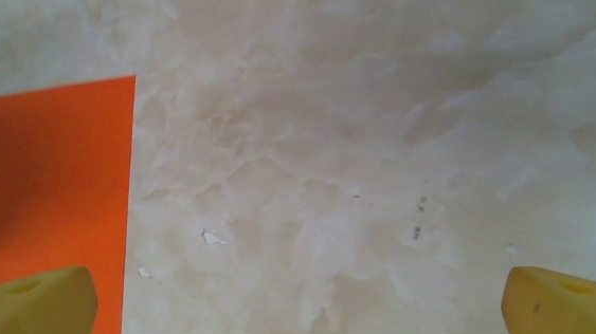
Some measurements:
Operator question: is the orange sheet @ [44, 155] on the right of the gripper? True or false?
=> False.
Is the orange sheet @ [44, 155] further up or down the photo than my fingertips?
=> Up.
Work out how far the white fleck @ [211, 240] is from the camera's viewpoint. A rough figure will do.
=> 24 cm.
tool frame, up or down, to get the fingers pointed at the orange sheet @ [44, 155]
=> Down.
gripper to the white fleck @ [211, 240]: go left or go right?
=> Left.
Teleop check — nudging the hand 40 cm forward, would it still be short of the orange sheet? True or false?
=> False.
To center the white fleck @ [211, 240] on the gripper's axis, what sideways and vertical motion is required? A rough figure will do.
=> Left by 5 cm, down by 9 cm.
